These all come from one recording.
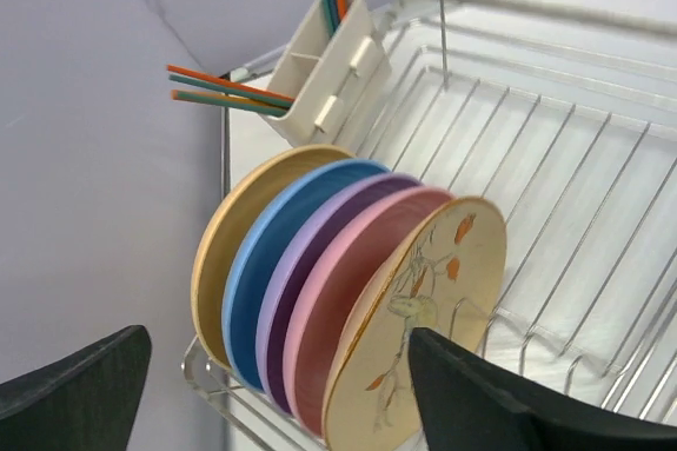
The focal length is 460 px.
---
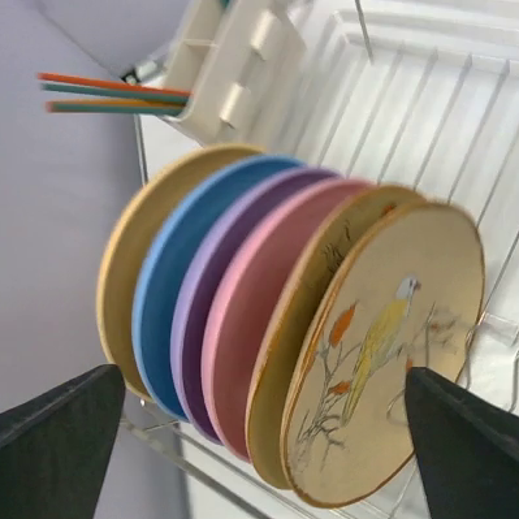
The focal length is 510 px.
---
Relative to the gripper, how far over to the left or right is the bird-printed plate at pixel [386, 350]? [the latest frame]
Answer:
Probably 7.0 cm to the right.
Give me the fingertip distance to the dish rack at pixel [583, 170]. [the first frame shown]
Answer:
Around 38.3 cm to the dish rack at pixel [583, 170].
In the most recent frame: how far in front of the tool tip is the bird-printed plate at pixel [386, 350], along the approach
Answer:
10.4 cm forward.
